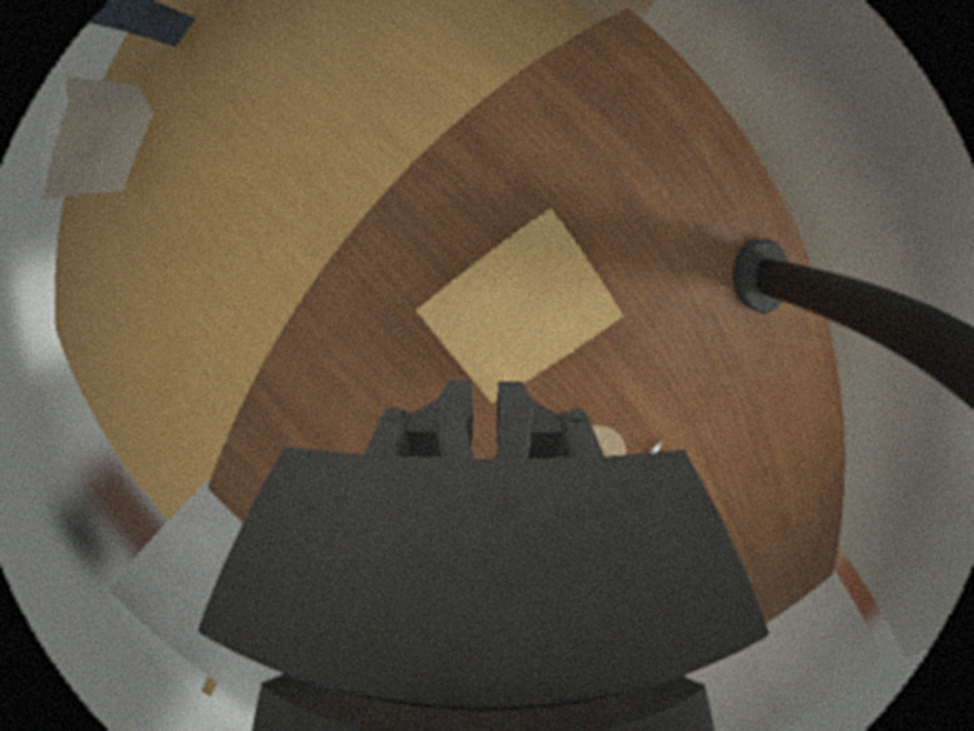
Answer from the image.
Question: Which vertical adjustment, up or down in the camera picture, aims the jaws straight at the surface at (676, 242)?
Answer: up

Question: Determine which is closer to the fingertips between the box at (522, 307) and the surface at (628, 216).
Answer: box

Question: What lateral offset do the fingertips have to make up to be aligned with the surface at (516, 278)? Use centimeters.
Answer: 2.5 right

